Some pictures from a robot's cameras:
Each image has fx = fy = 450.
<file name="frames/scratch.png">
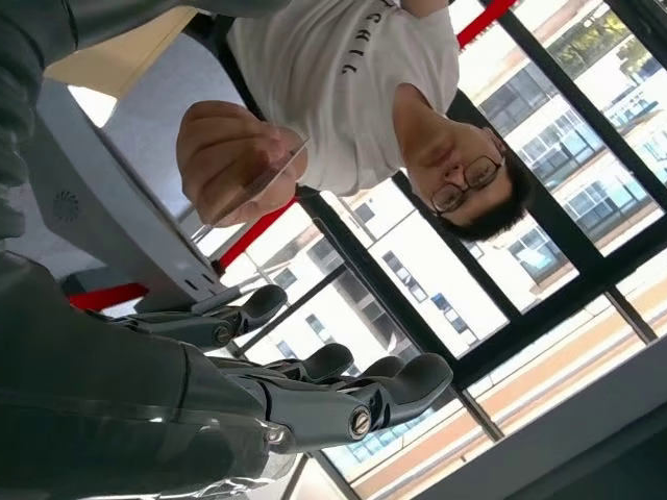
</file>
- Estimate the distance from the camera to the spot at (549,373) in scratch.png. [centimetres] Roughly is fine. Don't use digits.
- three hundred seventy-four centimetres
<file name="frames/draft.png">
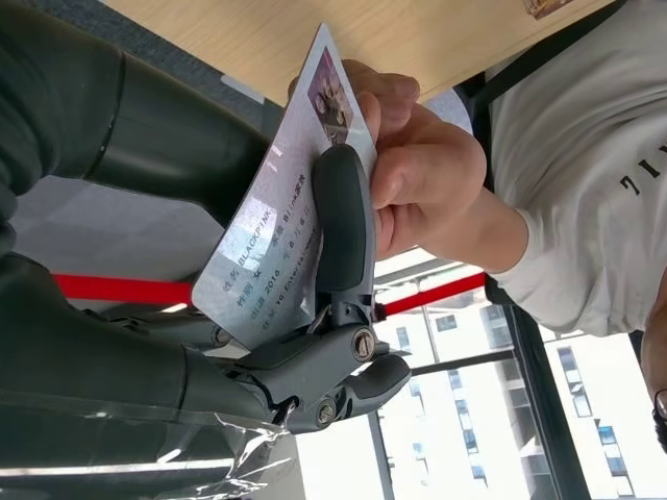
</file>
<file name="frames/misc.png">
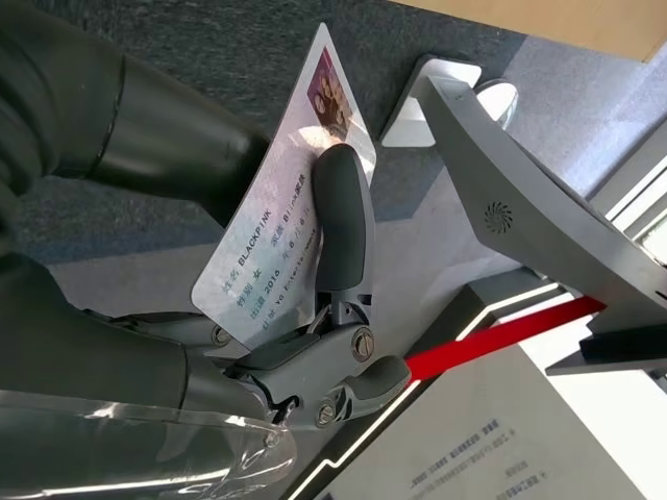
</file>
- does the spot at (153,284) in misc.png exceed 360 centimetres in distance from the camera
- no
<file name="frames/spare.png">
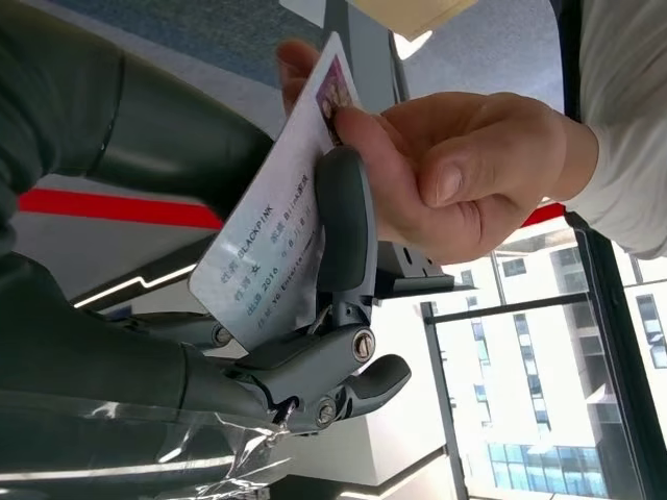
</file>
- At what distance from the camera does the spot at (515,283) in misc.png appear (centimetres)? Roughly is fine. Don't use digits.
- three hundred fifty-one centimetres
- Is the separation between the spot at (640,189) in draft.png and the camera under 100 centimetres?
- yes
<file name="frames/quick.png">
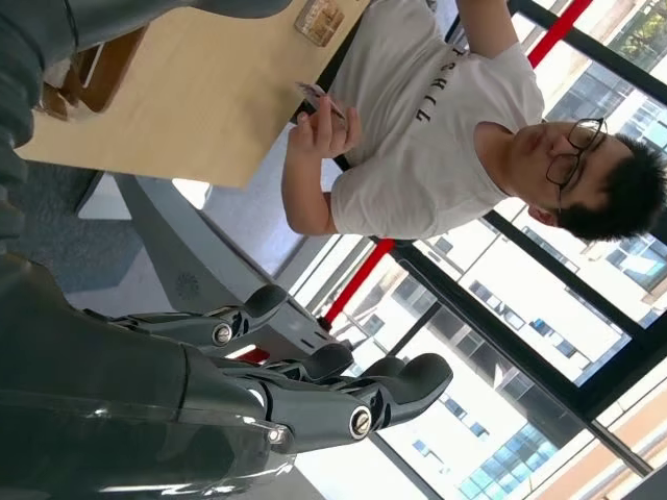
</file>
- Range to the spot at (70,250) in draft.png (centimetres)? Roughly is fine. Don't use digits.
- two hundred seventy-three centimetres
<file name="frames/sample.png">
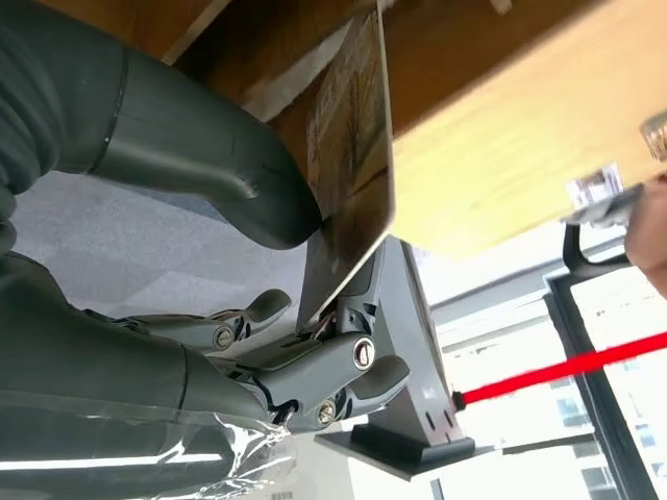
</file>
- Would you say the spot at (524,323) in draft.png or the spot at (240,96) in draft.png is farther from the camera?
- the spot at (524,323) in draft.png
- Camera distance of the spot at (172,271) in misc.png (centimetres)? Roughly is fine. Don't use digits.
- one hundred fifty-one centimetres
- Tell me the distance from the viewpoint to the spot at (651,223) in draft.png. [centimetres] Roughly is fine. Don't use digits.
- sixty-one centimetres
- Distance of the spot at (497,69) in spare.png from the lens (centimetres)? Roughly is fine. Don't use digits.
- two hundred twenty-three centimetres
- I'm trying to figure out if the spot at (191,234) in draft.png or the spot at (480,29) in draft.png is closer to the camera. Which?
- the spot at (480,29) in draft.png
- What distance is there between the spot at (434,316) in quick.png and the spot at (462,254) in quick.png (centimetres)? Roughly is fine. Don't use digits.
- fifty-eight centimetres
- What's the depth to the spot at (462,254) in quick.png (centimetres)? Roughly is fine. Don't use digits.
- three hundred eighty-three centimetres
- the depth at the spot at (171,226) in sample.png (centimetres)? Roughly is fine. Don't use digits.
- one hundred eighty-three centimetres
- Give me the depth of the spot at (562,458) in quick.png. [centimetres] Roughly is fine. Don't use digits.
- three hundred fifty-two centimetres
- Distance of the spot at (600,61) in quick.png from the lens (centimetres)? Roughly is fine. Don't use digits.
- three hundred twenty-seven centimetres
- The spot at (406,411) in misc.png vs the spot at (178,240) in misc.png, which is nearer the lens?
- the spot at (178,240) in misc.png
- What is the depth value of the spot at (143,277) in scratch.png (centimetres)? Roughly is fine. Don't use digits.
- one hundred twenty-eight centimetres
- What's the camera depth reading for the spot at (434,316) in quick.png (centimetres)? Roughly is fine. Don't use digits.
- three hundred eighty-nine centimetres
